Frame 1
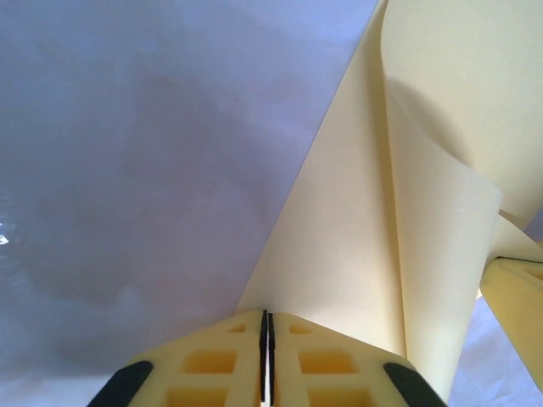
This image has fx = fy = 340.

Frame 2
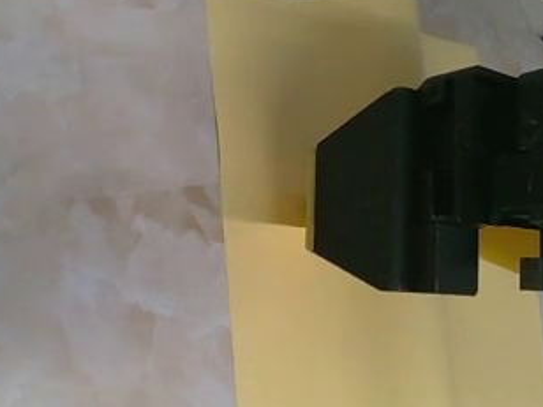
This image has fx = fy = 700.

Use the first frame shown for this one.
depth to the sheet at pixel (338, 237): 92 mm
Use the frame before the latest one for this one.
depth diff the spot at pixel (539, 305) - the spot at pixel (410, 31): 22 mm
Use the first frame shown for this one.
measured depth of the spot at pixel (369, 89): 79 mm
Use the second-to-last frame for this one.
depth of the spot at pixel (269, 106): 73 mm
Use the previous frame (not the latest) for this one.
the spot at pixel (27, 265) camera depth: 69 mm
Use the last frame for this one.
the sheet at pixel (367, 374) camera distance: 272 mm
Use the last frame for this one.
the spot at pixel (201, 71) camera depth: 250 mm
